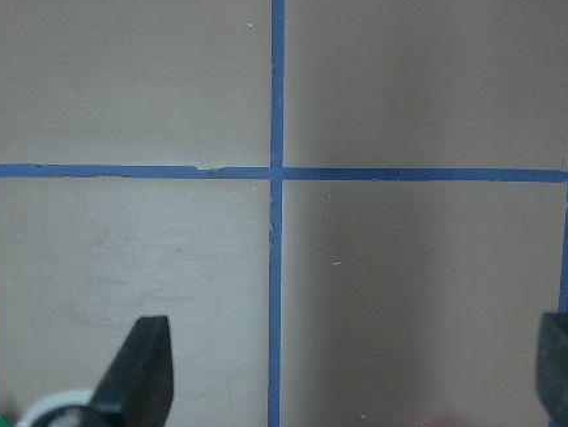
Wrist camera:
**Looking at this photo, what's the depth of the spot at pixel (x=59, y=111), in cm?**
48.3 centimetres

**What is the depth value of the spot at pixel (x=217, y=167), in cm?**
48.8 centimetres

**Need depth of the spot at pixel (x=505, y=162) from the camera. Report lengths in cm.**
48.0 centimetres

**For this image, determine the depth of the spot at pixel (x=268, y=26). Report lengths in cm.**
46.5 centimetres

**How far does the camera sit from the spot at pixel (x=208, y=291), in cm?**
50.8 centimetres

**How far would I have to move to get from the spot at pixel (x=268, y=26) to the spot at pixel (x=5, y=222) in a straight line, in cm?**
26.2 centimetres

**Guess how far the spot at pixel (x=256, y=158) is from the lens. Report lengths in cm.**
48.5 centimetres

